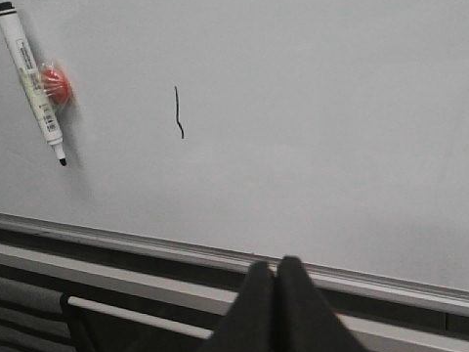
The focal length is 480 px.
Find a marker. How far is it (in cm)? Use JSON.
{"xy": [6, 14], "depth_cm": 37.3}
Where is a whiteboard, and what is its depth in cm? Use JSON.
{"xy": [384, 99], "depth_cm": 29.9}
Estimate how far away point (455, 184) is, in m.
0.304
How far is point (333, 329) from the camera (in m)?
0.081
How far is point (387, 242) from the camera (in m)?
0.345
